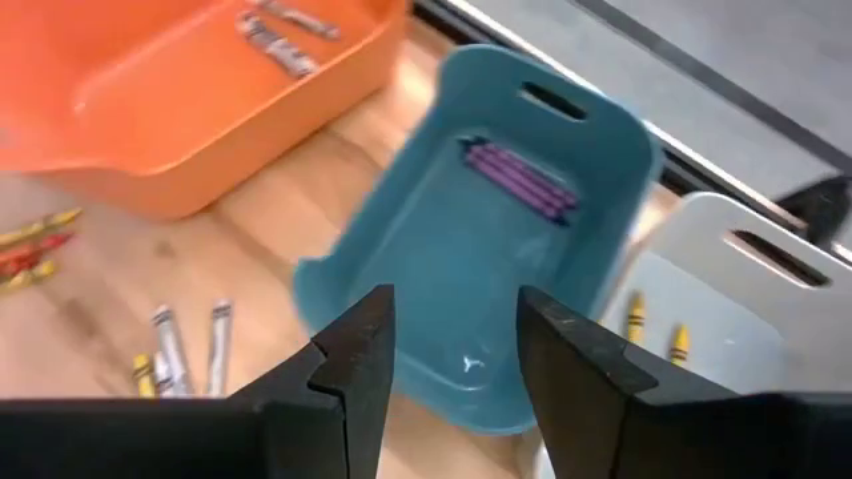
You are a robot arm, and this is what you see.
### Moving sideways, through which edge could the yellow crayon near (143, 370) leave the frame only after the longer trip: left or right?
right

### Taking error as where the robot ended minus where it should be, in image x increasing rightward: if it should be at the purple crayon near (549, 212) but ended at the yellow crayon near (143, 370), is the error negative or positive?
negative

